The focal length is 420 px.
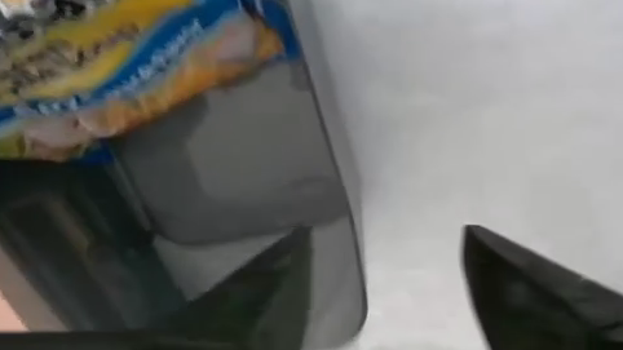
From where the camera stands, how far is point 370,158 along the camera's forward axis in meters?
0.215

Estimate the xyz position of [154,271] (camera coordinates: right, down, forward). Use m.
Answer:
(-0.097, 0.060, 0.268)

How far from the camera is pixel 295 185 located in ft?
0.747

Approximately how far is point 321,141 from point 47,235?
167mm

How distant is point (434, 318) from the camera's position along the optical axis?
25.3 centimetres

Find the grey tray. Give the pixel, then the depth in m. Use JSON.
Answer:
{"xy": [253, 159], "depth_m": 0.224}

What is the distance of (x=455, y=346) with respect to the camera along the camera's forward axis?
261mm

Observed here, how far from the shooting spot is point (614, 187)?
20.2 cm

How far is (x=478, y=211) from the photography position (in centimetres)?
21.8

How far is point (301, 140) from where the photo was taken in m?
0.216

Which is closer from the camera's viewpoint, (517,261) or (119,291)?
(517,261)

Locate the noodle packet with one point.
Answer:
(84, 34)

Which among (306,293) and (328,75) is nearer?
(306,293)

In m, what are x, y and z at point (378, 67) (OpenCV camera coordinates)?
(0.032, -0.051, 0.195)

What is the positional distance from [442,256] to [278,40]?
0.146 meters

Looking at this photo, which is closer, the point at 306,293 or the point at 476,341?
the point at 306,293

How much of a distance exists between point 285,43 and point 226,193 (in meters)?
0.090

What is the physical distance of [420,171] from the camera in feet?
0.702

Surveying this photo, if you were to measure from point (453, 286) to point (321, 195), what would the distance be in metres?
0.096
